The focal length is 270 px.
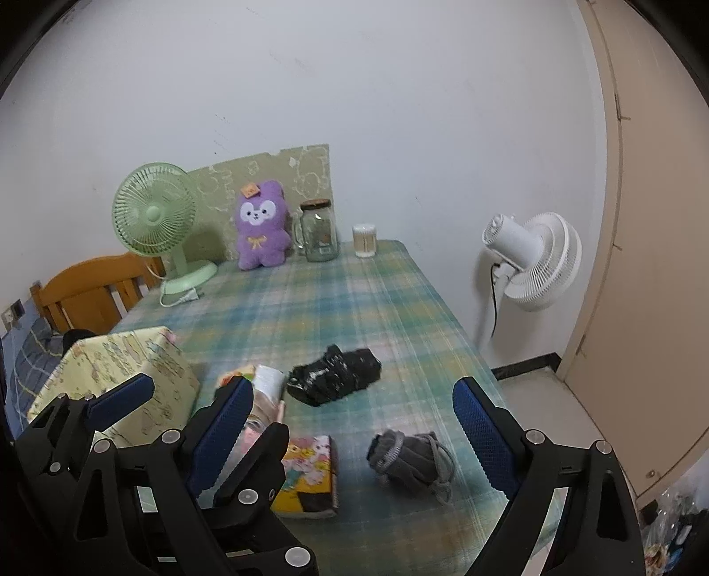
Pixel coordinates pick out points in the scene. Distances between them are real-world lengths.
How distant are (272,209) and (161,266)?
0.425m

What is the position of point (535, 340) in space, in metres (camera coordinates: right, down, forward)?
(0.826, 0.162, 1.029)

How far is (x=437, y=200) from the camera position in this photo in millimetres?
698

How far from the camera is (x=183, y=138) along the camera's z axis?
532mm

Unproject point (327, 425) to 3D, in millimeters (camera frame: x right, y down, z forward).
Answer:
(-25, 121, 256)

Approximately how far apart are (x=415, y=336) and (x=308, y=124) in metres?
0.572

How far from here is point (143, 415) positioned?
6.97 inches

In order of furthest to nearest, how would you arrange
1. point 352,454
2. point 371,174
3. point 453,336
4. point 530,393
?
point 530,393 → point 371,174 → point 453,336 → point 352,454

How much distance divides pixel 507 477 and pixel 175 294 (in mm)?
696

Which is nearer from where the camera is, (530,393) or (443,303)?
(443,303)

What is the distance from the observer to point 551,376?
108.3 centimetres

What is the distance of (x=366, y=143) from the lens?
1.996ft

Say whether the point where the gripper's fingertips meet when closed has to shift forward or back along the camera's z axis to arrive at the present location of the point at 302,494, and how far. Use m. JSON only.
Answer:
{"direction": "forward", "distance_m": 0.041}

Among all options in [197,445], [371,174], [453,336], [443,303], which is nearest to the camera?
[197,445]

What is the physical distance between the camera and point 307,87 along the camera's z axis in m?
0.515

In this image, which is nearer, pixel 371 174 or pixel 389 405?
pixel 389 405

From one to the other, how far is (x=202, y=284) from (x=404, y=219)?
0.559 meters

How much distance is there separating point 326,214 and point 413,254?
306 mm

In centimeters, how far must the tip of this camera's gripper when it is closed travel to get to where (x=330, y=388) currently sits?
15.3

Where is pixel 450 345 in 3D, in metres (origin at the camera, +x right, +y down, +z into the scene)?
(0.130, 0.054, 0.343)

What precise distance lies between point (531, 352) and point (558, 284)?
0.708 metres

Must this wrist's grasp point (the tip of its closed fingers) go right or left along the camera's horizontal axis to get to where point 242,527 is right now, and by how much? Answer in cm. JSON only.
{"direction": "left", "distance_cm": 3.4}

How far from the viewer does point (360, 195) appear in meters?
0.678

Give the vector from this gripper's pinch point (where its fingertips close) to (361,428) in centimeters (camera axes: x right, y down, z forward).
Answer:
(0.8, 8.5, 12.2)

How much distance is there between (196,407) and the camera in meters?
0.275

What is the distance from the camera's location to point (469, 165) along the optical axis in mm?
649

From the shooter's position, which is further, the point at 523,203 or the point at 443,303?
the point at 523,203
